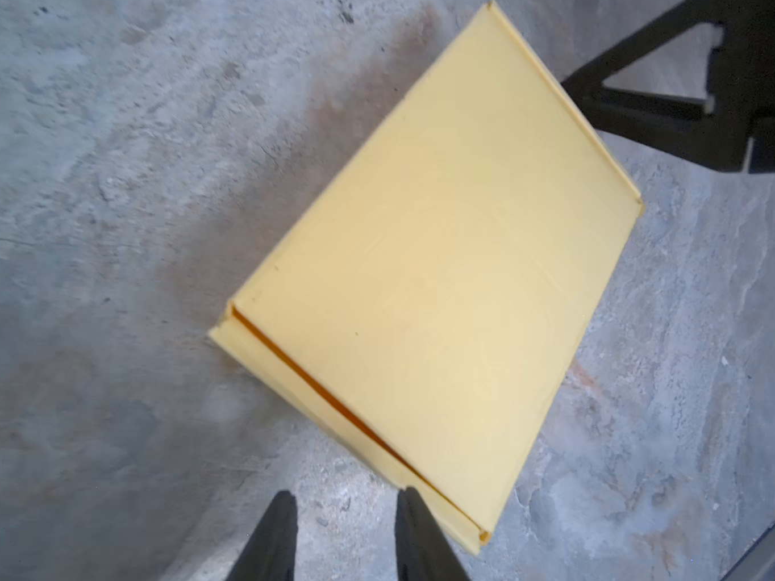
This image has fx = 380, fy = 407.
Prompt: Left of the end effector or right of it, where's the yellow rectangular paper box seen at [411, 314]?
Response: right

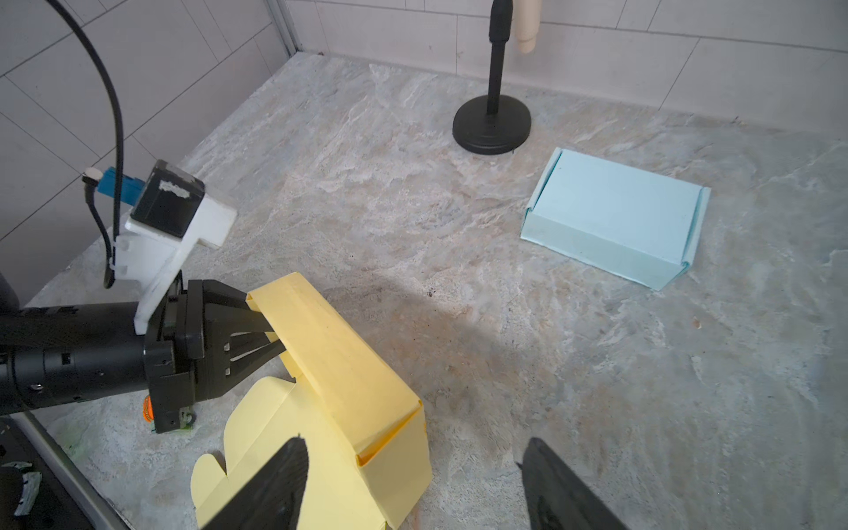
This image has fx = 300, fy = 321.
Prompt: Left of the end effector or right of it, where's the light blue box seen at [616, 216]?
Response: right

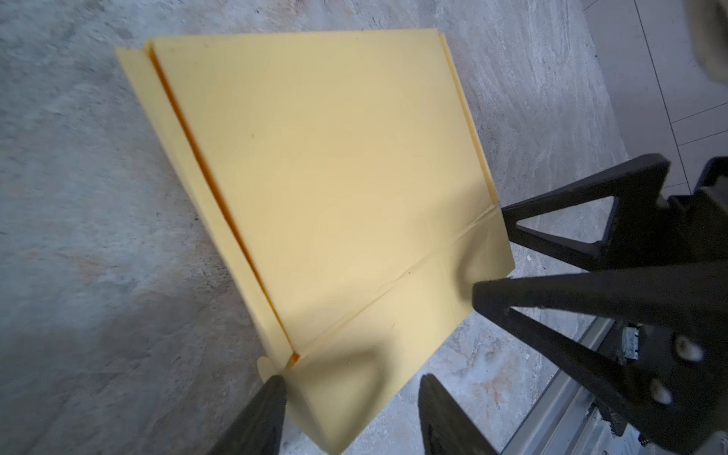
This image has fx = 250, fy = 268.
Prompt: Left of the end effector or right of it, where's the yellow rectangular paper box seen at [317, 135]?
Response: left

